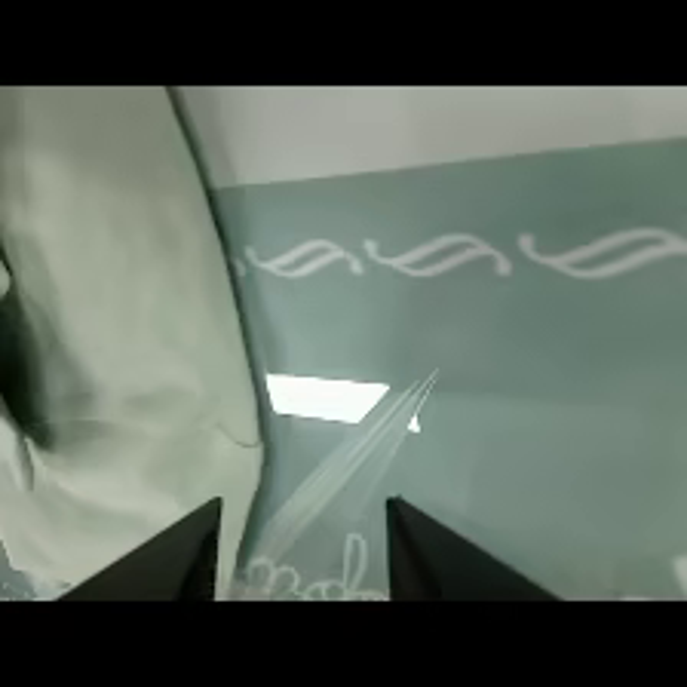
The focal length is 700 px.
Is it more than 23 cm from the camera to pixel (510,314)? No.
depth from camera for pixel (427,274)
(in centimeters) 15.1 cm.
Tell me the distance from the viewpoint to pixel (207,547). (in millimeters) 171 mm.
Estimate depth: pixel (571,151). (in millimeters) 123 mm.
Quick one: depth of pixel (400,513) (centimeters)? 18.2 cm.
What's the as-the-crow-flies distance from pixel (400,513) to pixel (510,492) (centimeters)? 2.9 cm.
